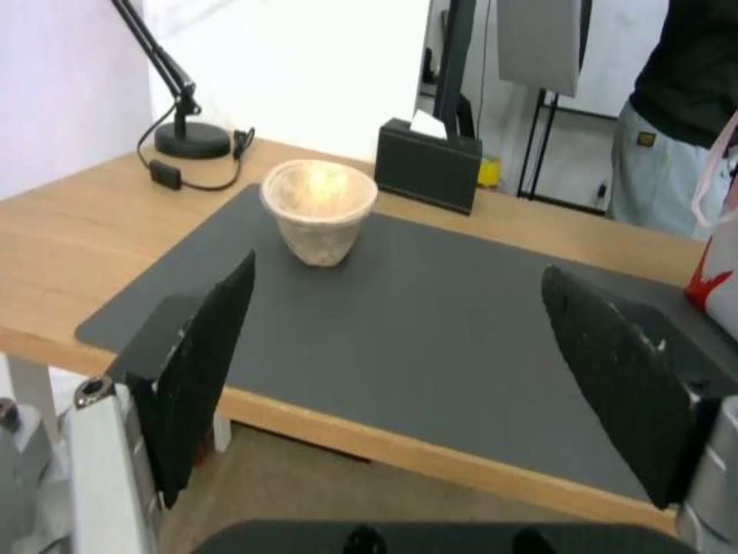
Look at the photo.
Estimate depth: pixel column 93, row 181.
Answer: 58.6 centimetres.
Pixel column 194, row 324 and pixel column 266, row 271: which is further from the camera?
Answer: Pixel column 266, row 271.
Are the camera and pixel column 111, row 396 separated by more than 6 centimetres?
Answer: Yes.
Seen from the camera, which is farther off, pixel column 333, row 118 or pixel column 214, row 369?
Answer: Pixel column 333, row 118.
